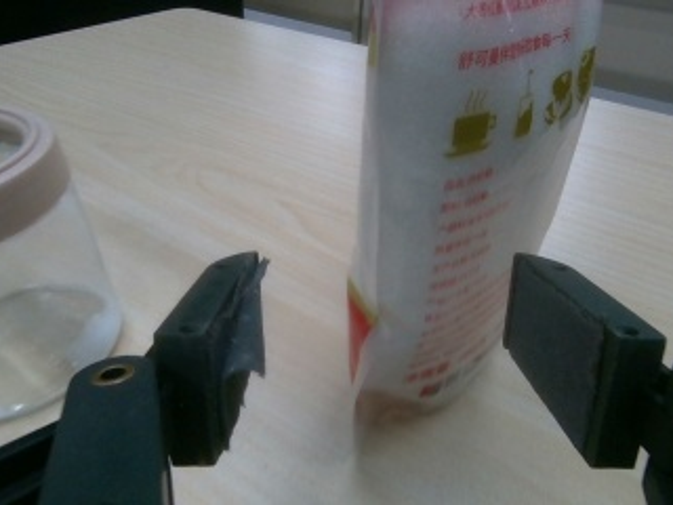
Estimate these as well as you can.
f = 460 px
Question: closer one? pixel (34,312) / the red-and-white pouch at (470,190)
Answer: the red-and-white pouch at (470,190)

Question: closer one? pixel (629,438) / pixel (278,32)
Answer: pixel (629,438)

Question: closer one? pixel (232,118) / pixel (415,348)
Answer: pixel (415,348)

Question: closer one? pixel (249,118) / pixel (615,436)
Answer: pixel (615,436)

